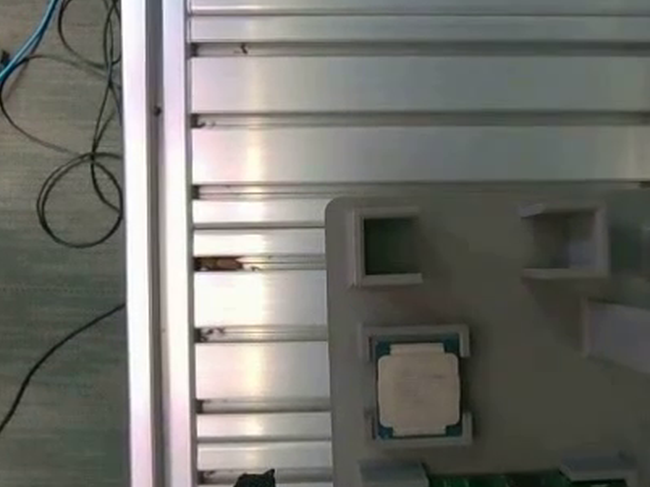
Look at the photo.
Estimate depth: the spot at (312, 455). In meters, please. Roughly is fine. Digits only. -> 0.36
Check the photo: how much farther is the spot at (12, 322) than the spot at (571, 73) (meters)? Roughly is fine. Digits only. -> 0.85
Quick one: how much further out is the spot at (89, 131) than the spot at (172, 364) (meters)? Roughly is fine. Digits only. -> 0.85
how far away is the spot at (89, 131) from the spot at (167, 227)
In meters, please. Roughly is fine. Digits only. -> 0.94
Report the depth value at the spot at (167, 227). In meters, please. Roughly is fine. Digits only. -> 0.36
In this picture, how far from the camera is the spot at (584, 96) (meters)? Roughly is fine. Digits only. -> 0.36
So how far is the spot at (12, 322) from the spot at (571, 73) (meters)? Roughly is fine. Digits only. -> 1.14
